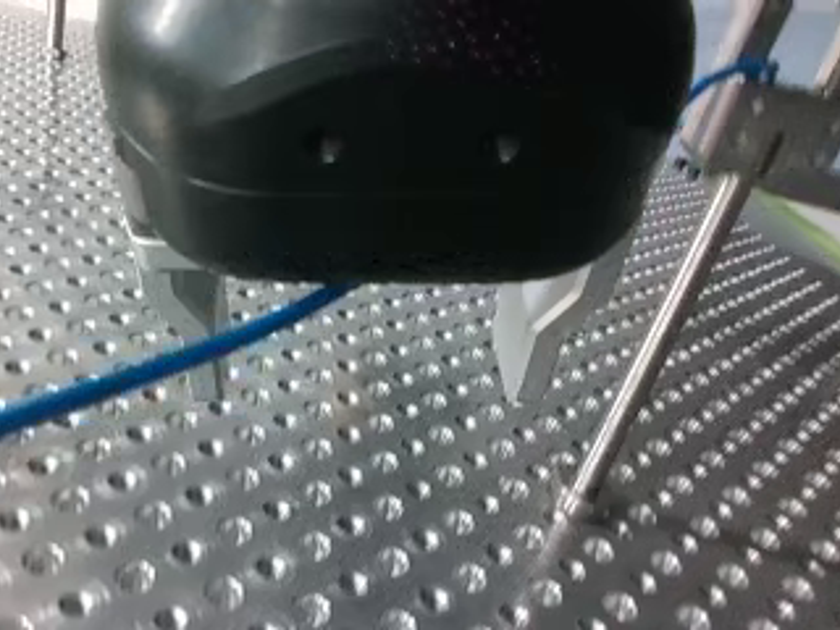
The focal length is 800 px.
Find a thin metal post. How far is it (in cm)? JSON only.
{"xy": [733, 190], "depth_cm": 18.8}
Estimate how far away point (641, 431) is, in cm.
28.4
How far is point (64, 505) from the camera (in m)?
0.190
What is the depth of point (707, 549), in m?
0.233
